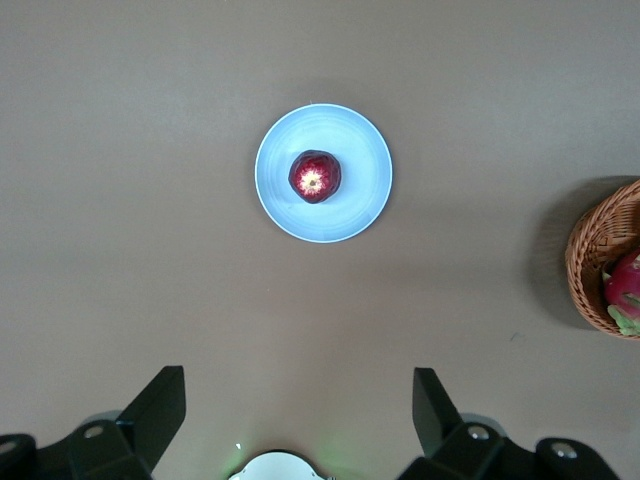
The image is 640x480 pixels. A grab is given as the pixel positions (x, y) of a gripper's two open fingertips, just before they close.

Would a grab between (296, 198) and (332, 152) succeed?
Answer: Yes

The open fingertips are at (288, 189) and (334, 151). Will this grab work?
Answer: Yes

